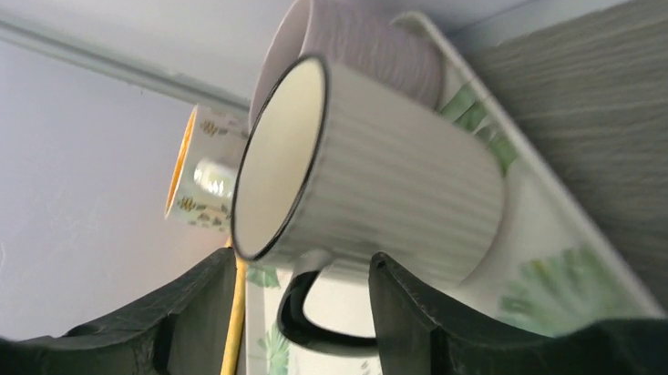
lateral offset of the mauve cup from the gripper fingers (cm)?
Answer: Right 1.4 cm
